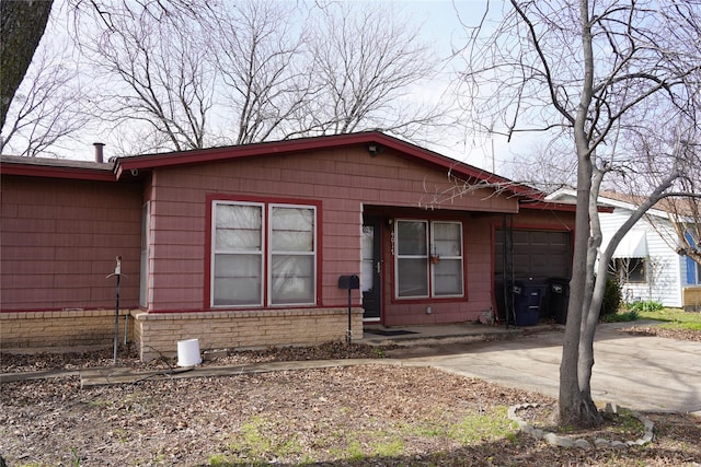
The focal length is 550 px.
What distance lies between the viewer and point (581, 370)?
4.91 metres

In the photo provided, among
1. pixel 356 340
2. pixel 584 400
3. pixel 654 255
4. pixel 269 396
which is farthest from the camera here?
pixel 654 255

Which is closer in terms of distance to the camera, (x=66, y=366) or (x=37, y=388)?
(x=37, y=388)

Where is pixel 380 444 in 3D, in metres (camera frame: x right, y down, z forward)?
(0.23, 1.65, 4.31)

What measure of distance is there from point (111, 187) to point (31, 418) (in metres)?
4.39

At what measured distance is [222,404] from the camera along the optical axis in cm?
552

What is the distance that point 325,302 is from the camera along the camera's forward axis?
8672 mm

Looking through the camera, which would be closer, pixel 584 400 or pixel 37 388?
pixel 584 400

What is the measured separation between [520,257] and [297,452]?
30.1 ft

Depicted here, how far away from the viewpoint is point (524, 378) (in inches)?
266

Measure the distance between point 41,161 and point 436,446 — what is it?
745 cm

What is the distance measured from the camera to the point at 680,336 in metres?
10.7

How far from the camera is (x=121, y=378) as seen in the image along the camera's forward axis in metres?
6.49

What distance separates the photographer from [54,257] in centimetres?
819

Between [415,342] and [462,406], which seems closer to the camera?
[462,406]

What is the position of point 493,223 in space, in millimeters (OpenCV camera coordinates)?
(3022, -208, 11688)

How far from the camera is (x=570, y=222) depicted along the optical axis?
13016mm

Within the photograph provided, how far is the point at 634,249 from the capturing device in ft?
59.4

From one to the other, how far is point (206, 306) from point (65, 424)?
3.12 metres

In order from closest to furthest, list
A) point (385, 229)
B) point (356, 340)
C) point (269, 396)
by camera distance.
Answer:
point (269, 396) → point (356, 340) → point (385, 229)

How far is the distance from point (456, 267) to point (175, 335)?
5.85 metres

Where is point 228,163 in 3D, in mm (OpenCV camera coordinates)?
(-1791, -1028, 8109)

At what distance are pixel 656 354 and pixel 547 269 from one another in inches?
167
